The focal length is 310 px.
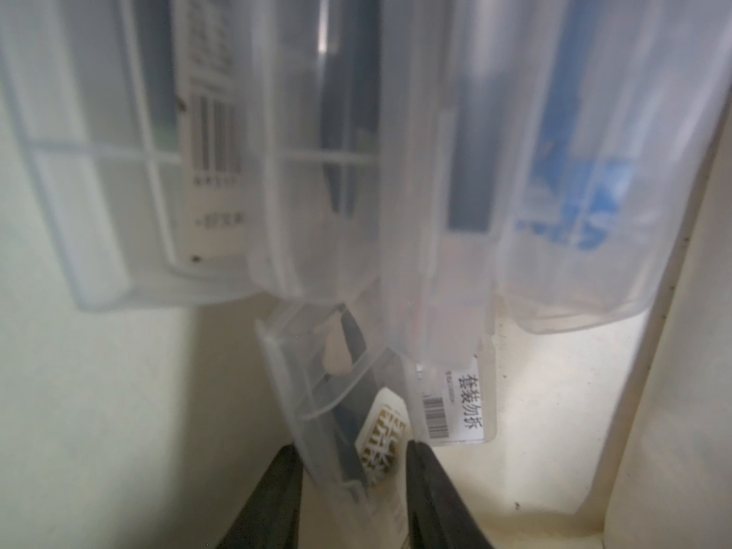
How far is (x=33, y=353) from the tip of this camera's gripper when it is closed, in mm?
80

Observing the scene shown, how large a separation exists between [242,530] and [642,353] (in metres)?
0.136

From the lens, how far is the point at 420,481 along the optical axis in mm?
76

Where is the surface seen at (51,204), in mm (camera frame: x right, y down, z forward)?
(-47, -10, 44)

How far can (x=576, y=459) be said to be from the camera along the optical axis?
13.1 centimetres

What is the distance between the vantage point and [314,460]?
83 mm

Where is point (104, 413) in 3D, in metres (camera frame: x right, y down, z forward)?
(-0.049, 0.024, 0.055)

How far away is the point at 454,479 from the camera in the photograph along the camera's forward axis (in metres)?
0.133

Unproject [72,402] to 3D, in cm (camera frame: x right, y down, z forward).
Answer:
(-5.0, 2.0, 5.0)

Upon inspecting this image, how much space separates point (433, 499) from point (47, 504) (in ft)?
0.243

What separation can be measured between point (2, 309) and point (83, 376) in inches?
0.60

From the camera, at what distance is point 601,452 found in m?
0.130

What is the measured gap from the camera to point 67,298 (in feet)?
0.154

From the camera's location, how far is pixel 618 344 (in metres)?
0.112

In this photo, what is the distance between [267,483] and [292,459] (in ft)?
0.033

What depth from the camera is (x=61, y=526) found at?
0.173 ft

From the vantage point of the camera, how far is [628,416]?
0.123 meters

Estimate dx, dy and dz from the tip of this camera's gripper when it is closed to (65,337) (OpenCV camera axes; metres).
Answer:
(-0.045, -0.043, -0.047)

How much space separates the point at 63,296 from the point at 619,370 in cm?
15.9
